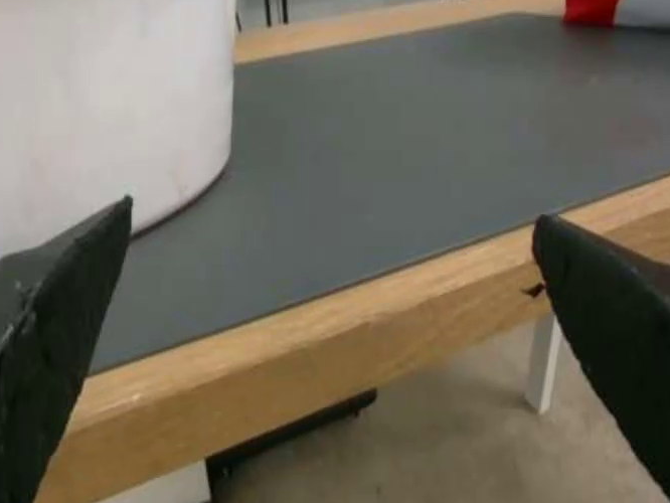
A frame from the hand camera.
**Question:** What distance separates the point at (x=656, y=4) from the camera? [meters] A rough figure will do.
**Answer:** 0.48

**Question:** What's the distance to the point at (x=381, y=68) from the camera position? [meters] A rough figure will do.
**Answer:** 0.46

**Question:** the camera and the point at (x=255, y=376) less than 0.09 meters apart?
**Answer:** No.

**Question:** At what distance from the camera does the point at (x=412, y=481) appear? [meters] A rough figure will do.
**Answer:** 1.17

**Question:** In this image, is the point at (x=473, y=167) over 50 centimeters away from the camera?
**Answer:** No.

